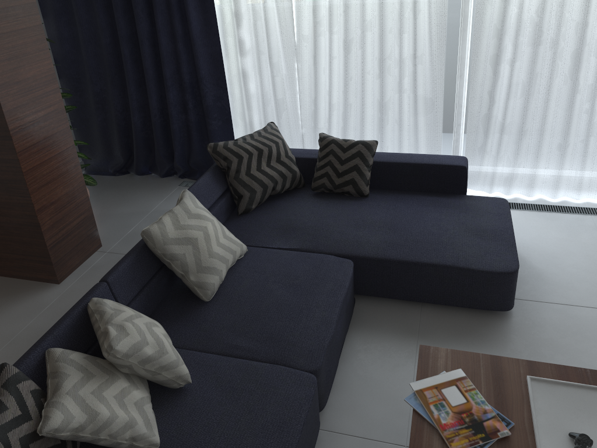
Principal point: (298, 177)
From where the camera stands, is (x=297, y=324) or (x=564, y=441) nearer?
(x=564, y=441)

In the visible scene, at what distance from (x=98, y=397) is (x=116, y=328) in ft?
0.84

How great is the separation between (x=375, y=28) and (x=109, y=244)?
8.13ft

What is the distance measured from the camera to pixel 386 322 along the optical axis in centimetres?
276

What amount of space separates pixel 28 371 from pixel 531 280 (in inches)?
102

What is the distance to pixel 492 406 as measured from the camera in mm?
1835

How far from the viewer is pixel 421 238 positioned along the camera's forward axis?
290 cm

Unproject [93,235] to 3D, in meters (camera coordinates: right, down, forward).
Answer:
(-1.43, 0.40, 3.58)

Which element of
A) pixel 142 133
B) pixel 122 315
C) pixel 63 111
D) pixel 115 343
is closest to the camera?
pixel 115 343

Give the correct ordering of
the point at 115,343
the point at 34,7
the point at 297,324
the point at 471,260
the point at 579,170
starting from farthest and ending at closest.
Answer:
the point at 579,170 > the point at 34,7 > the point at 471,260 > the point at 297,324 > the point at 115,343

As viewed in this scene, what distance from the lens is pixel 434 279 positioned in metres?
2.75

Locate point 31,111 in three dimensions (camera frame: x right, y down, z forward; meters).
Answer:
(-1.55, -0.39, 2.99)

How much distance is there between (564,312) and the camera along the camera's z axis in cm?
273

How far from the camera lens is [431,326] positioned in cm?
271

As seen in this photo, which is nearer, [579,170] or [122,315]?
[122,315]

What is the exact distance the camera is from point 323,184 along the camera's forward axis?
3418 millimetres

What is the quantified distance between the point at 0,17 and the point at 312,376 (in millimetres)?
2434

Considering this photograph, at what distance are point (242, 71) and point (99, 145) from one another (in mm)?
1659

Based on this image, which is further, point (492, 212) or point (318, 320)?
point (492, 212)

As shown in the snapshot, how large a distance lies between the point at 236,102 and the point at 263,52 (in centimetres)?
51

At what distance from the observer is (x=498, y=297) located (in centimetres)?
269

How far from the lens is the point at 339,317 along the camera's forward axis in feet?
8.05

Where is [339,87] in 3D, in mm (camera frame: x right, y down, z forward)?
(322, -711, 4034)
